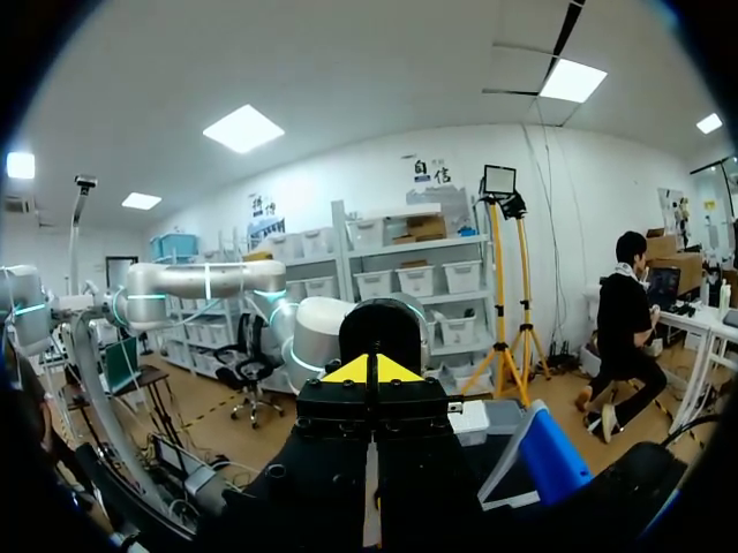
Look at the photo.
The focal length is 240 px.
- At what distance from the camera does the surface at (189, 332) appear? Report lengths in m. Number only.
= 2.51
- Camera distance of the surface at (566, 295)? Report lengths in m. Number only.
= 1.92
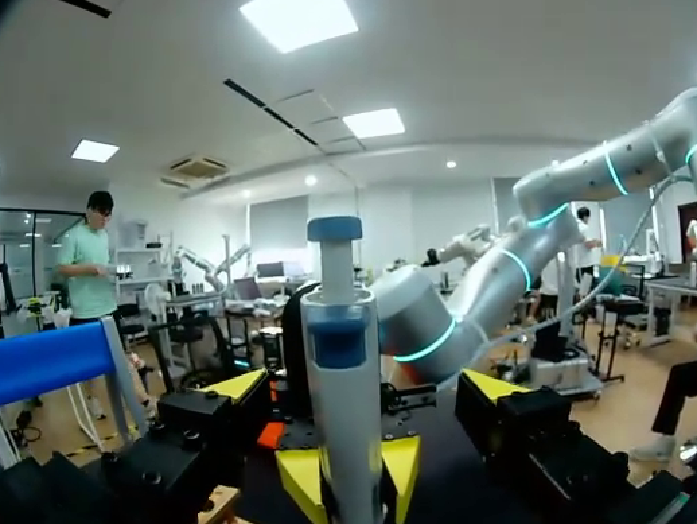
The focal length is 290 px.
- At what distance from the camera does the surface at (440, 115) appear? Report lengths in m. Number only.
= 2.77
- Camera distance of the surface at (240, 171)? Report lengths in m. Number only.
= 4.27
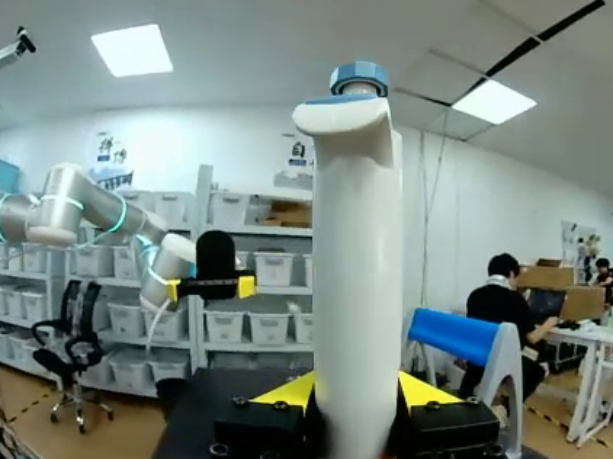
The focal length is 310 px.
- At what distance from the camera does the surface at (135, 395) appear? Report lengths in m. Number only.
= 1.98
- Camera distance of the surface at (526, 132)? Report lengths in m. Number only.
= 2.58
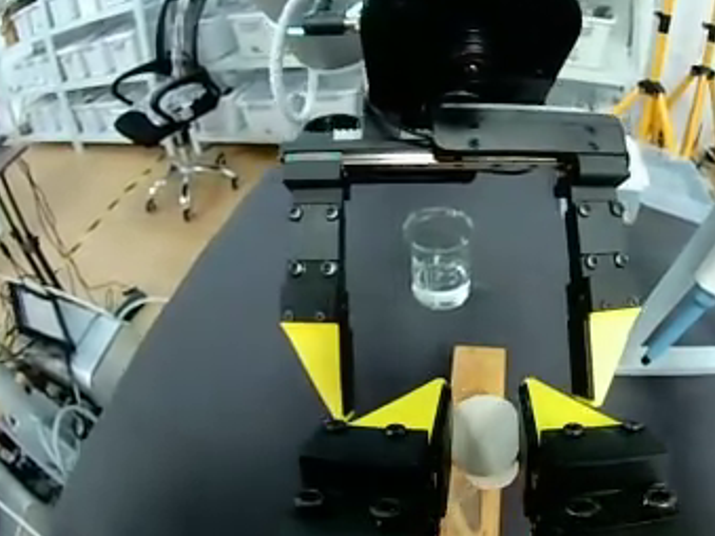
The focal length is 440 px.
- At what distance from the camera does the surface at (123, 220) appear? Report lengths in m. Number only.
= 2.11
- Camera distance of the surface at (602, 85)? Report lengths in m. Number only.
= 1.73
